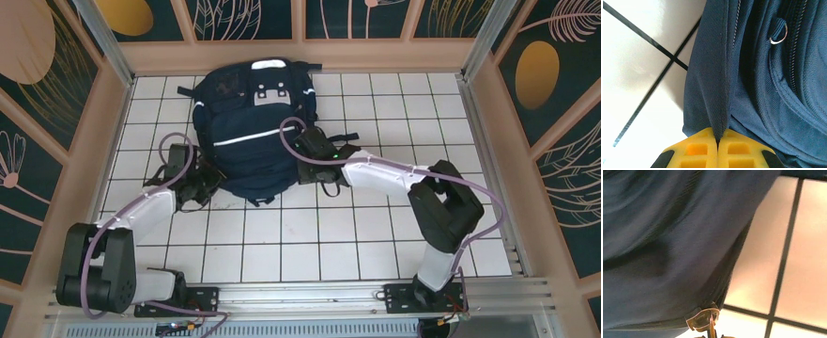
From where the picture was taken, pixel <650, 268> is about 0.100 m away.
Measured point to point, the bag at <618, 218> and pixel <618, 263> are 0.020 m apart.
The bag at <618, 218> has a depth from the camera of 0.090 m.
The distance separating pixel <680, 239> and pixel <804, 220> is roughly 0.093 m.
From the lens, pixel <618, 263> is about 0.097 m away.
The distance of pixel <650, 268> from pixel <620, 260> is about 0.014 m.
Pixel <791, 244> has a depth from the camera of 0.151 m.
